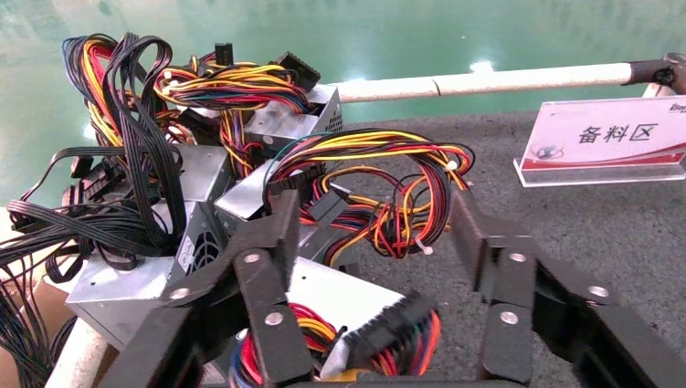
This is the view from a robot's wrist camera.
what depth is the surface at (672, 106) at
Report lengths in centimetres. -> 43.3
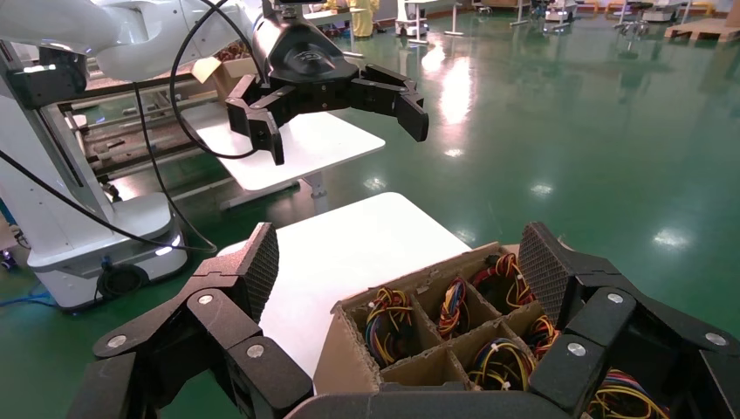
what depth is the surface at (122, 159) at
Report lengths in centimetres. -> 196.7
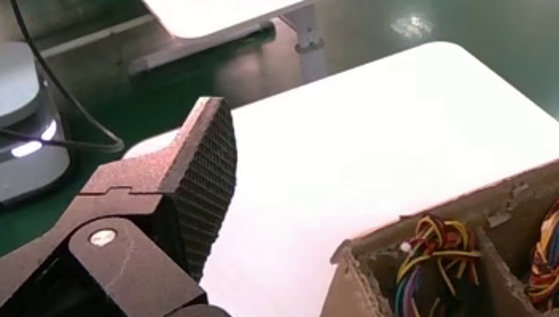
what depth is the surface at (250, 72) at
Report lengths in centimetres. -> 219.2
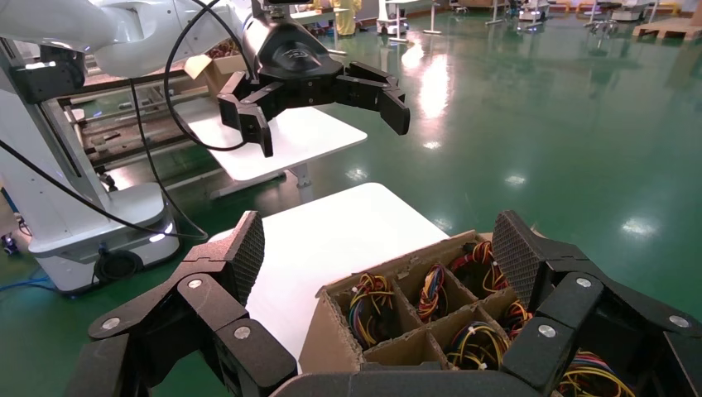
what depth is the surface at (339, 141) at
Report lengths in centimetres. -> 129.3
